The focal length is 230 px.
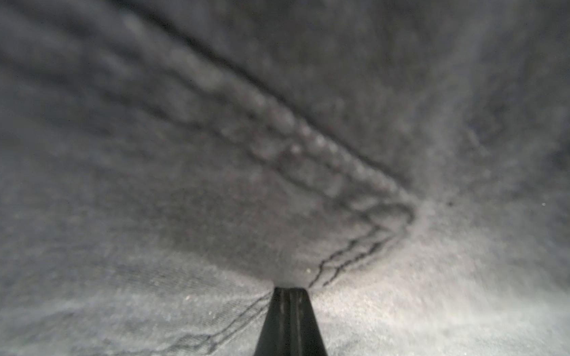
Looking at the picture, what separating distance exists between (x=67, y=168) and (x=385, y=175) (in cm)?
8.5

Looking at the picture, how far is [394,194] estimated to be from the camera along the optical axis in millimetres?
70

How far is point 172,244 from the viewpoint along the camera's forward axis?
0.08 meters

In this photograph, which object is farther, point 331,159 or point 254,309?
point 254,309

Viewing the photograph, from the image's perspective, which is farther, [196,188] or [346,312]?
[346,312]

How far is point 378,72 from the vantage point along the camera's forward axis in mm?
49

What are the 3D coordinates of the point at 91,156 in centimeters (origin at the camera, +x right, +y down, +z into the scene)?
(-4.8, -0.5, 5.9)

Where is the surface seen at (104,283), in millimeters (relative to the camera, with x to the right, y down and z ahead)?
(-68, 37, 89)

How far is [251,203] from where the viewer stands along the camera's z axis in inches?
2.80

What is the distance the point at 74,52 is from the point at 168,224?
4.7 centimetres

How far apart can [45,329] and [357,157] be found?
13.6 centimetres

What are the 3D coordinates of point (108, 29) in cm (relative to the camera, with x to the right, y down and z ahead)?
(-3.3, -2.6, 4.4)

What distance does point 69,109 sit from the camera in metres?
0.05

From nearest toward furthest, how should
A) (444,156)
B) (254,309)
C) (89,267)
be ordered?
(444,156)
(89,267)
(254,309)

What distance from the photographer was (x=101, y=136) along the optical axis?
0.06m

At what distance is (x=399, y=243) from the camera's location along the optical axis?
0.278 ft

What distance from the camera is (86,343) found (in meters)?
0.11

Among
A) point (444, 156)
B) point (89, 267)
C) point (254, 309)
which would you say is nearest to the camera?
point (444, 156)

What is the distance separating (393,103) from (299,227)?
0.05 m

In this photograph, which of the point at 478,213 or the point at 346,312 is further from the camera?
the point at 346,312

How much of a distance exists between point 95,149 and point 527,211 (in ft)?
0.42

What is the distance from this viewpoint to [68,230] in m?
0.07

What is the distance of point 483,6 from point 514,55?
0.044 ft
